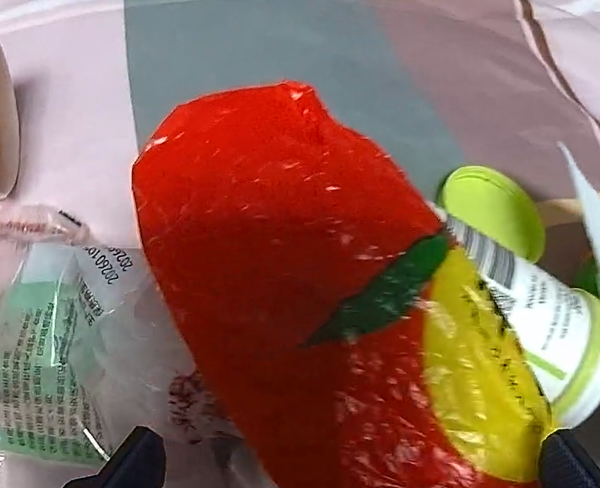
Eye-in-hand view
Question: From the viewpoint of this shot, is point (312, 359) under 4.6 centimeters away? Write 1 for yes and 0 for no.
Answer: 0

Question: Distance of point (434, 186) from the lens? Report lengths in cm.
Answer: Somewhere near 21.2 centimeters.

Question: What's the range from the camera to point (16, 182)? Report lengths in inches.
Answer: It's 6.6 inches away.

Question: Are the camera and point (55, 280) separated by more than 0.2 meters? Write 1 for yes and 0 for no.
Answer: 0

